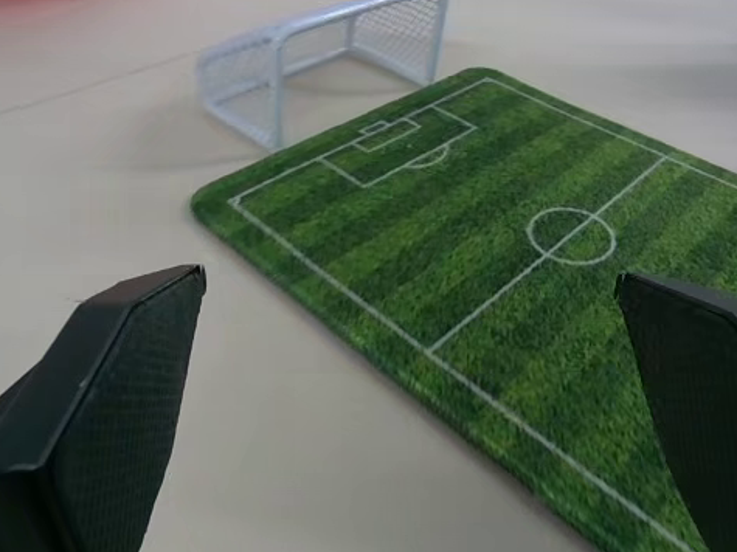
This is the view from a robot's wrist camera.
Operator: What's the distance from my viewpoint to the spot at pixel column 545, row 320 (mm)?
Robot: 200 millimeters
Operator: What depth does the camera see the spot at pixel column 545, row 358 at (mm)?
Robot: 188 millimeters
Operator: depth from camera for the spot at pixel column 531, row 196
Report lengths in mm.
Robot: 254 millimeters
